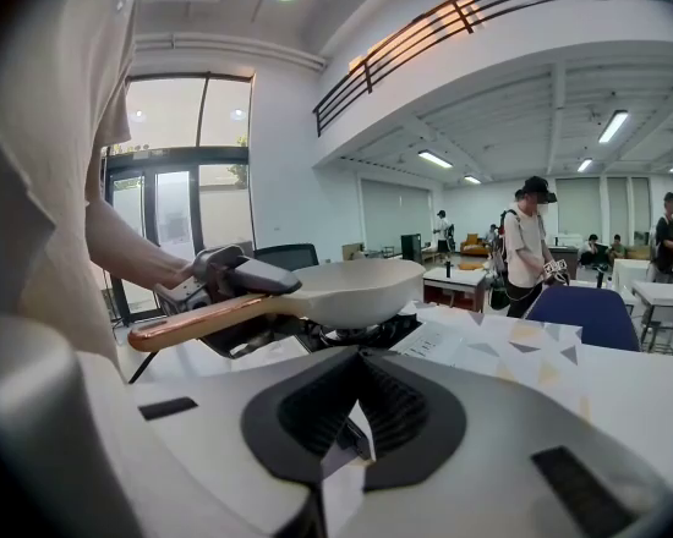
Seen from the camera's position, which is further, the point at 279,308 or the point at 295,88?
the point at 295,88

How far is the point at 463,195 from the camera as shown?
199.60 inches

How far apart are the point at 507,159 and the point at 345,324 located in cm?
545.3

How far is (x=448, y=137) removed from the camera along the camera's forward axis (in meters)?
2.508

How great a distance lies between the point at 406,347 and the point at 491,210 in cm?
660.7

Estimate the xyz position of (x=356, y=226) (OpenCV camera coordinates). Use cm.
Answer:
(46.4, -98.8, 420.7)

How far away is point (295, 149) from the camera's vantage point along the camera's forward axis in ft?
10.611

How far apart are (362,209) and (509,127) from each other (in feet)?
11.211

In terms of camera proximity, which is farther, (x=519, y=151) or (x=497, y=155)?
(x=497, y=155)

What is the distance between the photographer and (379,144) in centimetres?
304.7

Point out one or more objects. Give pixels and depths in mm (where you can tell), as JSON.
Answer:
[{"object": "burner", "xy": [346, 335], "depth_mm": 346}, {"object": "pan", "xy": [346, 287]}]

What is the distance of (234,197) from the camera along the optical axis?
10.067ft

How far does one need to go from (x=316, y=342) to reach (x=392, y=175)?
5.244 m

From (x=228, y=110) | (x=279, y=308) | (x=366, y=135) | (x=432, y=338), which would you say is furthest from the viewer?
(x=228, y=110)

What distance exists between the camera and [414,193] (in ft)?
16.845

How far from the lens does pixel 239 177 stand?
9.989 feet

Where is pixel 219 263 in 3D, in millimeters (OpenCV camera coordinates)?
(-152, -5, 223)

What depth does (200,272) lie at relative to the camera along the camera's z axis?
21.0 centimetres
